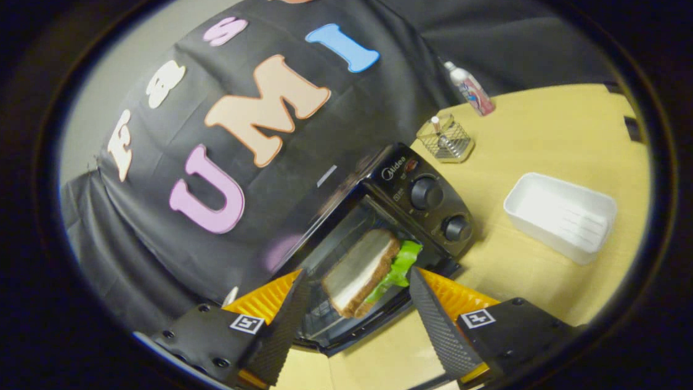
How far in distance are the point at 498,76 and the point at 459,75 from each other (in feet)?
1.651

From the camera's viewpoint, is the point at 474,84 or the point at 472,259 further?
the point at 474,84

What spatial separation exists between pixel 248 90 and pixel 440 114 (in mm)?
730

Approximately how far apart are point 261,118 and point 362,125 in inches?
13.53

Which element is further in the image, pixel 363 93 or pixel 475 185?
pixel 363 93

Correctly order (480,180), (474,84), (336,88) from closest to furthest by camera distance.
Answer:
(480,180) → (474,84) → (336,88)

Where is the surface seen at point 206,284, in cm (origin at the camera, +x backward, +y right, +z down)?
(-63.3, -62.1, 44.8)

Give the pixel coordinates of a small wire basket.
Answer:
(445, 138)

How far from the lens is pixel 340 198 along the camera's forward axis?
17.3 cm

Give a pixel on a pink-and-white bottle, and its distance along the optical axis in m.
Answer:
(470, 88), 0.379 m

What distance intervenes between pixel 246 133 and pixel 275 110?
0.127 m

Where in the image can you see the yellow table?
(552, 134)

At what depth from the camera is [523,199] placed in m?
0.191

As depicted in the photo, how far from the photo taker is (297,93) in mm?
577

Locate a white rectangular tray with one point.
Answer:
[562,215]

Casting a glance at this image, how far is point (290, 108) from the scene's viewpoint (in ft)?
1.920

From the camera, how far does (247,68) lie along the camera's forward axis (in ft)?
1.664

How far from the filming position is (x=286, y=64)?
53.7 cm

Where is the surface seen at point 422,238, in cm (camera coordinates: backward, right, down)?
(-18.7, 7.5, 5.0)

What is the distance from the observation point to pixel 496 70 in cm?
52.9

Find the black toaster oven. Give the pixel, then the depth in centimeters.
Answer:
[420,193], 17.0 centimeters

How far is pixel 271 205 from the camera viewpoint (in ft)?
2.109
